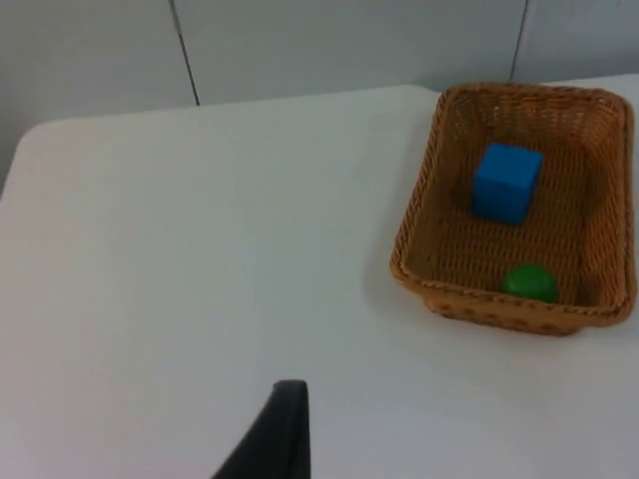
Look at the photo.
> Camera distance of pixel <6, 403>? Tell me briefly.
I'd estimate 522 mm.
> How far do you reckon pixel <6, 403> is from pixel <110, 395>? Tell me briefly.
About 88 mm apart.
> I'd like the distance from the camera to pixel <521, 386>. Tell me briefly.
Close to 505 mm.
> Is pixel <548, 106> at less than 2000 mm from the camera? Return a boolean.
True
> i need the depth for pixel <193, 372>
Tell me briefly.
532 mm from the camera.
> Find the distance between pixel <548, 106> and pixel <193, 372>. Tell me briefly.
The distance is about 455 mm.
